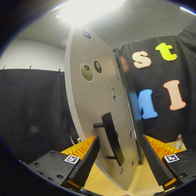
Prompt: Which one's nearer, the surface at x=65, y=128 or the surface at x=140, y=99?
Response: The surface at x=140, y=99.

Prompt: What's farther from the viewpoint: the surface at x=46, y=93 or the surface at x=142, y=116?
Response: The surface at x=46, y=93.

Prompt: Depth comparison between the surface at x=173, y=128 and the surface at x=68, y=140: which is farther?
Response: The surface at x=68, y=140.

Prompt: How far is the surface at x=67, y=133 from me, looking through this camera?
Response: Around 115 cm.

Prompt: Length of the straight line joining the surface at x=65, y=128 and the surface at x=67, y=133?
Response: Around 9 cm.

